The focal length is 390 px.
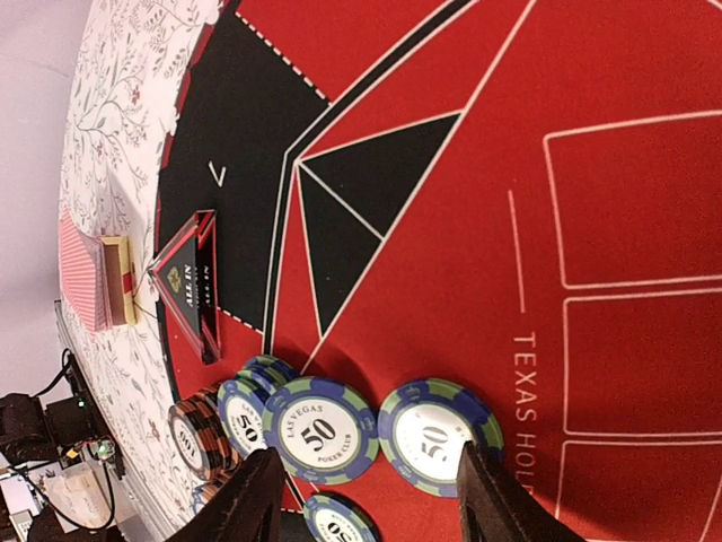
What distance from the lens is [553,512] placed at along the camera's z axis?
0.084m

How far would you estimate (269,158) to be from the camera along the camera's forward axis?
0.130 metres

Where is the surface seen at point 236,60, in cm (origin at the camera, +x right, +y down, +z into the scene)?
(-5.2, -8.5, 13.7)

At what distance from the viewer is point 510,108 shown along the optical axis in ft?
0.265

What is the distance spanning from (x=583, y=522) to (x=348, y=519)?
88mm

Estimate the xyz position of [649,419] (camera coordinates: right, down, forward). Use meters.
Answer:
(0.067, 0.035, 0.068)

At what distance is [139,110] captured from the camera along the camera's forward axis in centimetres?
20.4

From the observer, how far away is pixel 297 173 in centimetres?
12.3

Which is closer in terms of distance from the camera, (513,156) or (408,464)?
(513,156)

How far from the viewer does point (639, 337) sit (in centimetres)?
6.9

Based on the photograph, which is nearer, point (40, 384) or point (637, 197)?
point (637, 197)

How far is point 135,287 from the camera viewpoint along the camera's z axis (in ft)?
0.760

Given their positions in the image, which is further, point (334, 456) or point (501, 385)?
point (334, 456)

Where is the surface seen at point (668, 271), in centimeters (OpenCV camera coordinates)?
(6.5, 0.1, 6.4)

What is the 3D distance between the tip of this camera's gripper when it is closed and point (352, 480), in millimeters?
30

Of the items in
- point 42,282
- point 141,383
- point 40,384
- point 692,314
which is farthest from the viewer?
point 40,384

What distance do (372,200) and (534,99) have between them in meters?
0.051

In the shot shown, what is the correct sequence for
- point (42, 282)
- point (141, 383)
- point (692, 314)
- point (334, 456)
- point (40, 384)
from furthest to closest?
1. point (40, 384)
2. point (42, 282)
3. point (141, 383)
4. point (334, 456)
5. point (692, 314)

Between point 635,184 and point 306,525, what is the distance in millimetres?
182

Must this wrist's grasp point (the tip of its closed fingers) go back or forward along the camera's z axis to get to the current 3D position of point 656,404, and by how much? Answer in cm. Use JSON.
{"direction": "back", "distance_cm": 2.6}

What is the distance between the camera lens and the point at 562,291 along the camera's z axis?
79 millimetres

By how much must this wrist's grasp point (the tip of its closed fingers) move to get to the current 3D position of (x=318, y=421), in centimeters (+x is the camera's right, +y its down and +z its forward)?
(-1.5, -0.4, 2.2)

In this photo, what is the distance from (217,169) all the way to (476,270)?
0.376ft

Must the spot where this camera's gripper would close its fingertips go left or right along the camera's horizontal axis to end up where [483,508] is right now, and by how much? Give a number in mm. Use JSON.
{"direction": "right", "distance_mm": 26}

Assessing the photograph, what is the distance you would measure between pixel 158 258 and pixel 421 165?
14.5 cm

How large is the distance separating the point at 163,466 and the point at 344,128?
311 millimetres

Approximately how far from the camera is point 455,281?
0.095 meters
